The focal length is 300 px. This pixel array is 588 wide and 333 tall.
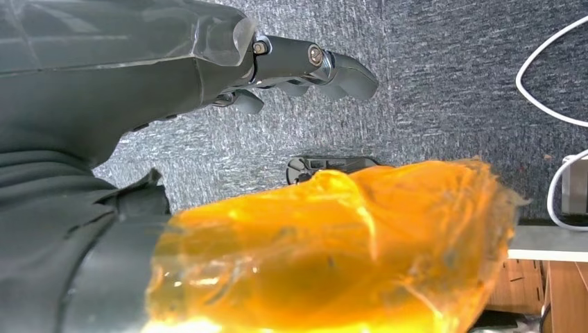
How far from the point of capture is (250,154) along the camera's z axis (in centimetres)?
81.0

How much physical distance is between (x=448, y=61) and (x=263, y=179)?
50.9 cm

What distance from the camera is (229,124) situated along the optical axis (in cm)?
81.2

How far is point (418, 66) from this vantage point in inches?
23.02

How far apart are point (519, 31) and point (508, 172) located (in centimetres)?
25.2

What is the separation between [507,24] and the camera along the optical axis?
510 mm

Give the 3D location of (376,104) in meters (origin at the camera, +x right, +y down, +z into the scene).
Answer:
(0.174, -0.138, 0.637)

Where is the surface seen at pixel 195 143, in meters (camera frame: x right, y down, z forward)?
(-0.297, -0.074, 0.884)

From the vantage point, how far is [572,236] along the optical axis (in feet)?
1.65

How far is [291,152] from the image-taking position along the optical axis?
75.6cm

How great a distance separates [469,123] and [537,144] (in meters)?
0.12

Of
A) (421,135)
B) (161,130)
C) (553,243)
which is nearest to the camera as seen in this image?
(553,243)

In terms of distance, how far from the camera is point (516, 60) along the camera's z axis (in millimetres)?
519

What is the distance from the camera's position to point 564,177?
52.8 centimetres

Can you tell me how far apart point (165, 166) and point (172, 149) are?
7.3 centimetres

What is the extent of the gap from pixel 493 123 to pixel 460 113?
0.197 feet

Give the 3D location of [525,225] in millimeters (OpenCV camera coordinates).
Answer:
(436, 108, 561)

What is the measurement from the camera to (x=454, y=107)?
57.8 centimetres

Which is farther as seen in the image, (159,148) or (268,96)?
(159,148)

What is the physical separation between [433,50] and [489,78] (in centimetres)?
11.2

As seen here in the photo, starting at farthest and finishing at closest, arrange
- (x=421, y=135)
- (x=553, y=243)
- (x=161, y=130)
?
1. (x=161, y=130)
2. (x=421, y=135)
3. (x=553, y=243)

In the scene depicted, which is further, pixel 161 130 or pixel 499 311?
pixel 161 130
